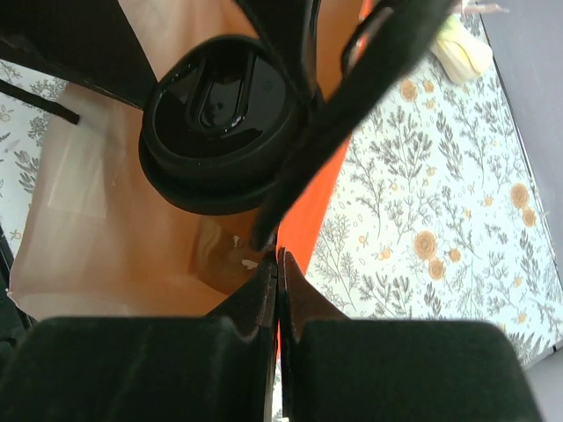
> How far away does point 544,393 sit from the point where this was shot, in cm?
Approx. 52.8 cm
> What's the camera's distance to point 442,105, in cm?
Approx. 51.3 cm
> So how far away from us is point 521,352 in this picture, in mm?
Approx. 539 mm
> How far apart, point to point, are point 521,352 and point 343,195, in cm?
Approx. 39.3 cm
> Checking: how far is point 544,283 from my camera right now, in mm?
Approx. 561 mm
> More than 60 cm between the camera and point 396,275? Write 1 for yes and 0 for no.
0
